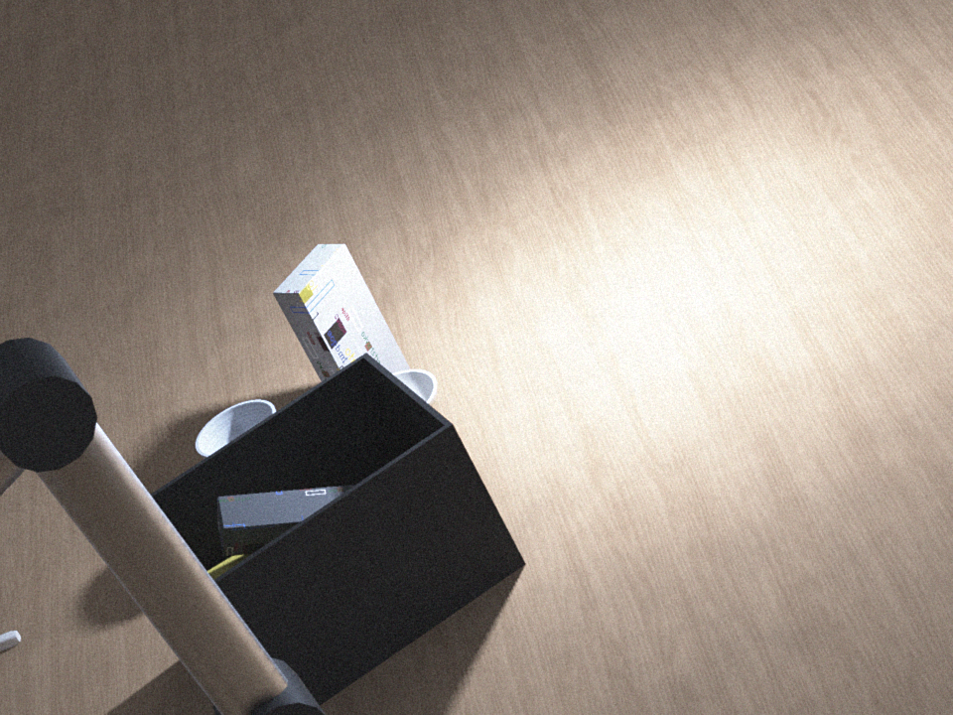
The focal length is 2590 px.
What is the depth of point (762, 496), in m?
2.334
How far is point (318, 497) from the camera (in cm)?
241.7
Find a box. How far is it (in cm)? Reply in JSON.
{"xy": [336, 313], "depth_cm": 268.4}
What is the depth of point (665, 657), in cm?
220.5
